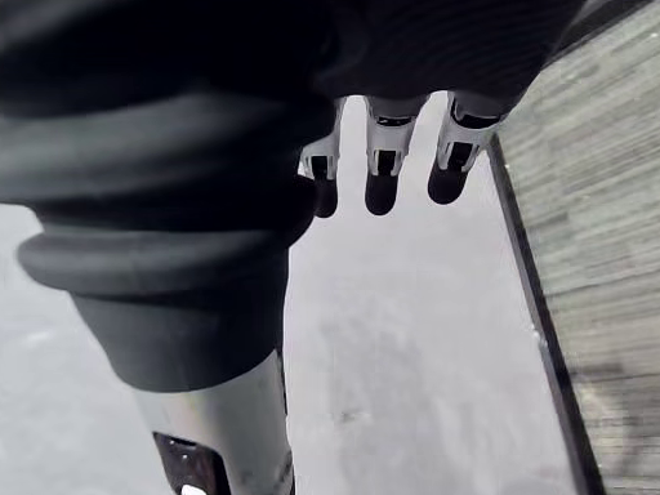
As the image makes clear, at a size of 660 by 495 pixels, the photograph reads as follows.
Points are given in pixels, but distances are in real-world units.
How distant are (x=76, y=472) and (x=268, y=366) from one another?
6.83 inches

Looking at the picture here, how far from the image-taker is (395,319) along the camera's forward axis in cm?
37.3

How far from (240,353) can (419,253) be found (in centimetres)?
40.6

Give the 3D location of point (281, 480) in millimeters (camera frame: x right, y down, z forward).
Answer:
(-10, 49, 77)

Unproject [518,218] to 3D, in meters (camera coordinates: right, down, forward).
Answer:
(0.325, -0.049, 0.682)

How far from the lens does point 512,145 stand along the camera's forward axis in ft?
2.367

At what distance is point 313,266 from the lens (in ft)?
1.076

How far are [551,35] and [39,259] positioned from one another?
0.084 metres

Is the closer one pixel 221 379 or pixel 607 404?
pixel 221 379

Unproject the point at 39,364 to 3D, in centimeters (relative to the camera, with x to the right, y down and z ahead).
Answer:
(-13.9, 5.6, 17.9)

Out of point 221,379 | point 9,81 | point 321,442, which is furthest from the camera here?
point 321,442

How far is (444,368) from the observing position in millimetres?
394

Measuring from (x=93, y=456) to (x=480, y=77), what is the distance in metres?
0.220

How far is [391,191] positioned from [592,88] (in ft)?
2.126

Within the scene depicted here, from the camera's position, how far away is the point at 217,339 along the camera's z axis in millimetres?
57

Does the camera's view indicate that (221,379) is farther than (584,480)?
No

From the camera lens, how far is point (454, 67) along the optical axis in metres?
0.068

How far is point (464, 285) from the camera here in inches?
19.37

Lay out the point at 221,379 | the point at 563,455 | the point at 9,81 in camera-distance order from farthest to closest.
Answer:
the point at 563,455
the point at 221,379
the point at 9,81

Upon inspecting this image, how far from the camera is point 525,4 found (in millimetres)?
56

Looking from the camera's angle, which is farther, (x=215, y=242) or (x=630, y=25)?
(x=630, y=25)

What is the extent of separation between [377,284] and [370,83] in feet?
1.049

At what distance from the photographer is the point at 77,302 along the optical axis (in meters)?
0.053
